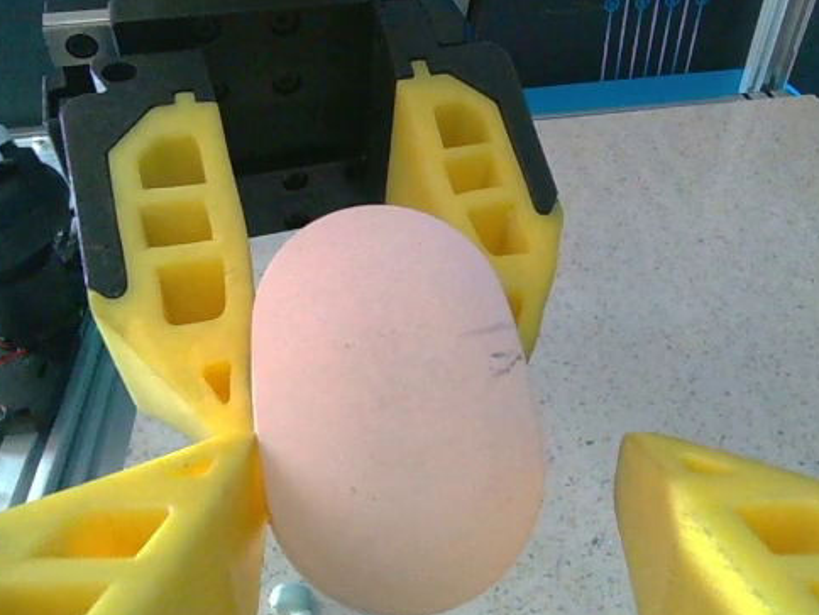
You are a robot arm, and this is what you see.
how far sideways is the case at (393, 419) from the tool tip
Left: 7 mm.
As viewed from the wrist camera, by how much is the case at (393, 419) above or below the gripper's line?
Up: 10 mm.
